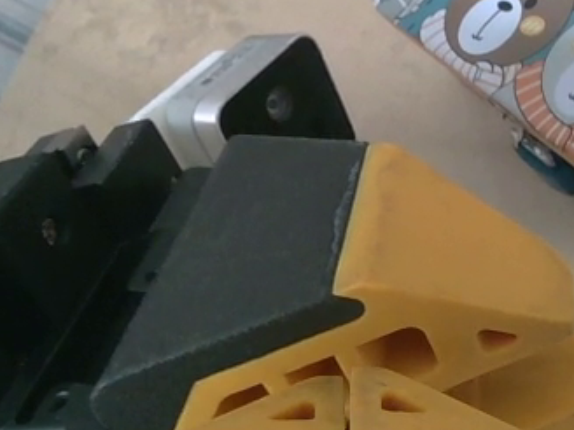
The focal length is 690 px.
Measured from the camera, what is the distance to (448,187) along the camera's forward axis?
109 mm

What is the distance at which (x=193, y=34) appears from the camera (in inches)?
19.06

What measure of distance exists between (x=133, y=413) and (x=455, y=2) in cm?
20.7

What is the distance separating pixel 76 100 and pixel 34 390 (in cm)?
47.9

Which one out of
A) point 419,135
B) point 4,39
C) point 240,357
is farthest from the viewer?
point 4,39

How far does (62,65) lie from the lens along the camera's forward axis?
59.0cm

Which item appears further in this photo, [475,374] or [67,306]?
[67,306]

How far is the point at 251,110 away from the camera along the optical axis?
6.89 inches

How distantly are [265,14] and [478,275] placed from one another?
1.216ft

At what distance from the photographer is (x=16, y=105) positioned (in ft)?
2.036

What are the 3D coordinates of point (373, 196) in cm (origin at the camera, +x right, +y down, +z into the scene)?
(1.3, -0.3, 10.2)

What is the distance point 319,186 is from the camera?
0.110 m

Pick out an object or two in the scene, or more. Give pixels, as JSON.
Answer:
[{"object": "padlock", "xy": [552, 165]}]

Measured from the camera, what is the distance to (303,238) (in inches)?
3.98

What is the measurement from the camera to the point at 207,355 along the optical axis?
0.306 ft

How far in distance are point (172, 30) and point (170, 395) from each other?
441 mm

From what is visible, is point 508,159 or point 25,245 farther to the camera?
point 508,159

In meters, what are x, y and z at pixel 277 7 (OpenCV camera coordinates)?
(-0.006, -0.133, 0.434)
